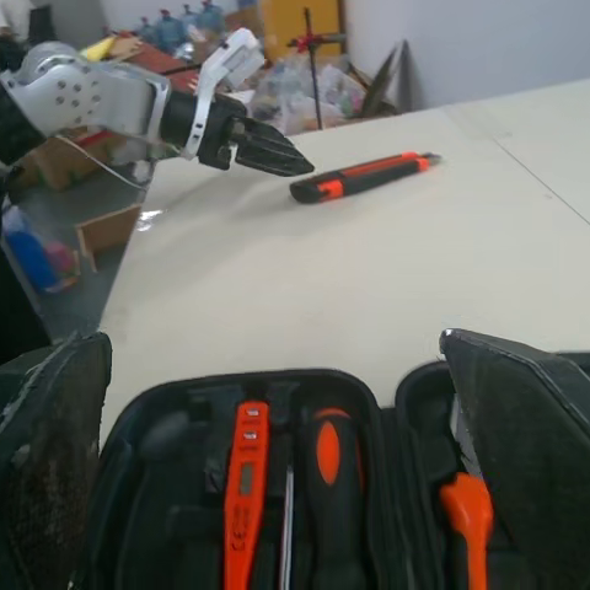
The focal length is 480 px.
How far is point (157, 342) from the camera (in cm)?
37.2
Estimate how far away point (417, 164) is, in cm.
48.1
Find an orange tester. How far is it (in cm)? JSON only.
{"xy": [246, 498], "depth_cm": 22.3}
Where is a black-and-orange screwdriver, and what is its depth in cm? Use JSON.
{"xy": [328, 484], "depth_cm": 21.8}
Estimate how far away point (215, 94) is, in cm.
45.1
